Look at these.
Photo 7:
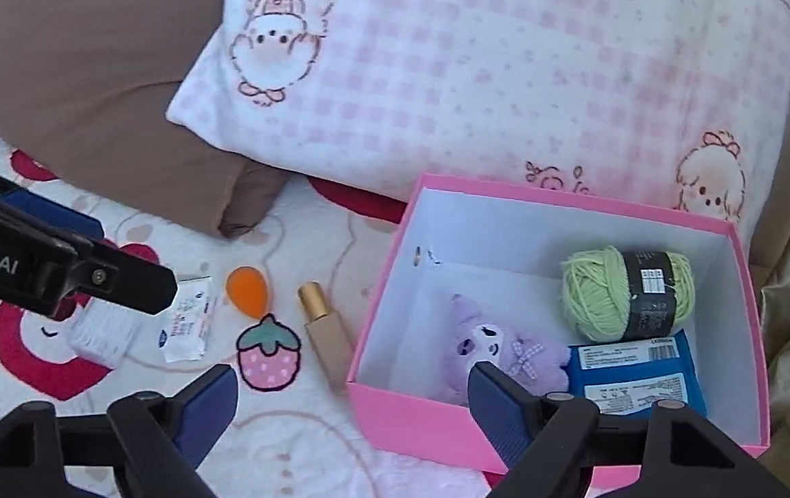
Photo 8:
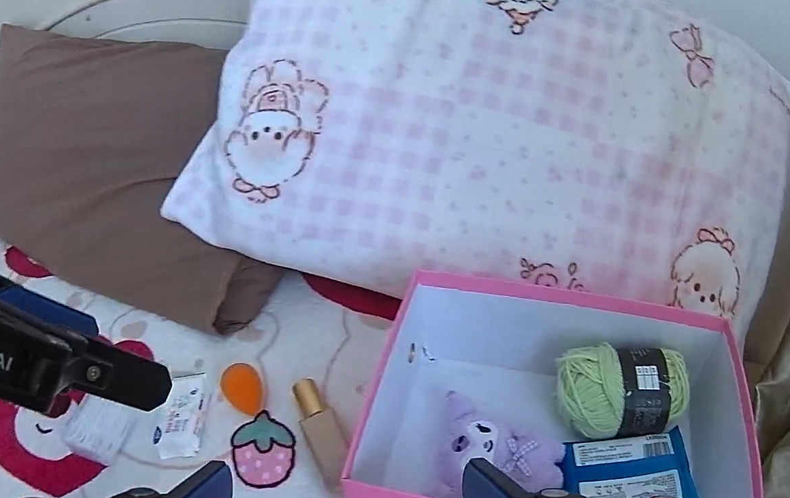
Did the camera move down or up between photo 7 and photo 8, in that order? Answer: Up
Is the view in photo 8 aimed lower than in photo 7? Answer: No
